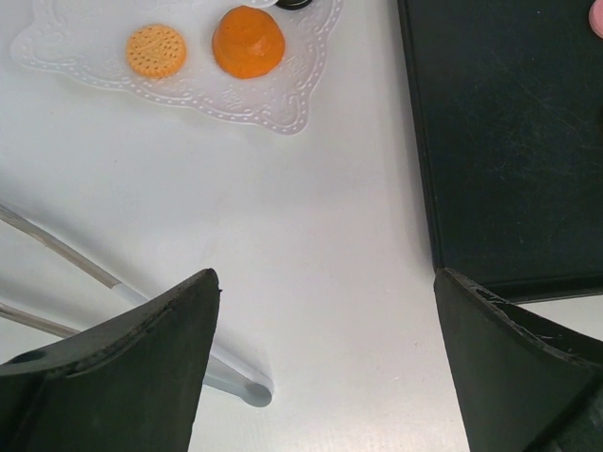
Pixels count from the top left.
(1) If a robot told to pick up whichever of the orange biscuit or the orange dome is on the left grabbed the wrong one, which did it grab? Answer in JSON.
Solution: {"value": "the orange dome"}
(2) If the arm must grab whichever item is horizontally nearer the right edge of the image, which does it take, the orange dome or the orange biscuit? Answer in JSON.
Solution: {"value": "the orange dome"}
